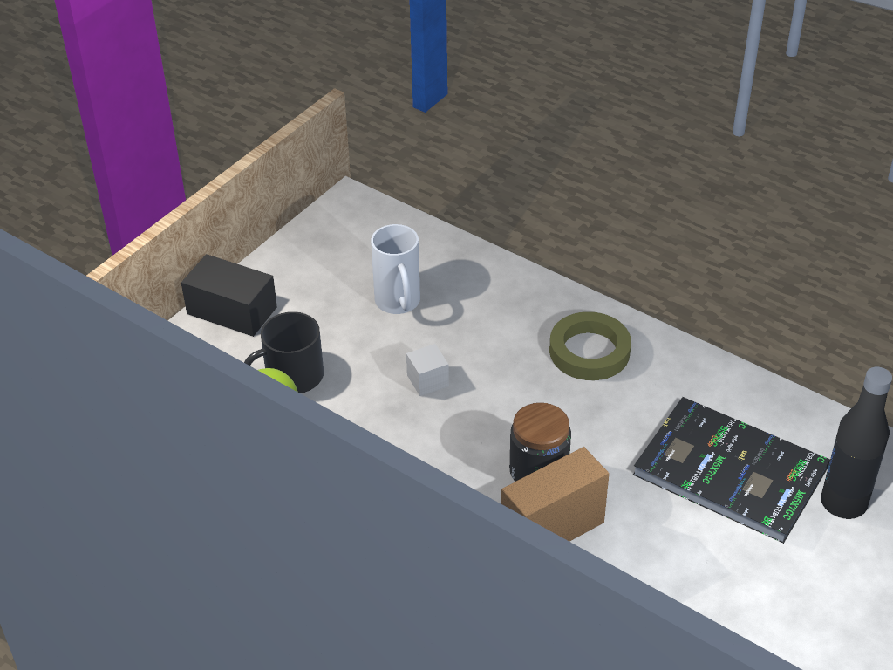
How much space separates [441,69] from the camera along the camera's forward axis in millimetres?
3592

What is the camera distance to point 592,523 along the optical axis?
186.3cm

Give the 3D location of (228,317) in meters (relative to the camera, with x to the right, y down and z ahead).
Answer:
(-0.313, -0.024, 2.125)

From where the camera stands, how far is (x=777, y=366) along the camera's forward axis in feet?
9.797

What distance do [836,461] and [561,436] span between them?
34.2 centimetres

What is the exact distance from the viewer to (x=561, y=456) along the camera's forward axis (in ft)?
6.155

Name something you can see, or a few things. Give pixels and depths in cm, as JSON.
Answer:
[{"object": "mug", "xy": [289, 339], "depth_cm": 208.1}, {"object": "jar", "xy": [538, 438], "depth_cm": 185.5}]

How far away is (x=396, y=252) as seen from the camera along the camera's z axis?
7.092 feet

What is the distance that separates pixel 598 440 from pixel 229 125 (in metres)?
1.885

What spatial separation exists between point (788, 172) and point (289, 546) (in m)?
2.301

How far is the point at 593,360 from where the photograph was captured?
205.3cm

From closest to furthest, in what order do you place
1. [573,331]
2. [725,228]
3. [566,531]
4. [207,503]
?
[207,503]
[566,531]
[573,331]
[725,228]

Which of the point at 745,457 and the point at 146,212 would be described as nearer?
the point at 745,457

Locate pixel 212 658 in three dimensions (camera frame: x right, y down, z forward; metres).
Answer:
(-0.272, 0.375, 1.717)

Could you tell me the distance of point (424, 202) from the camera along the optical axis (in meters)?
3.371

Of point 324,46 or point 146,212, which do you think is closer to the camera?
point 146,212

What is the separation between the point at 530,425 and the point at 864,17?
2451mm

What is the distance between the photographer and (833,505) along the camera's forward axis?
73.83 inches
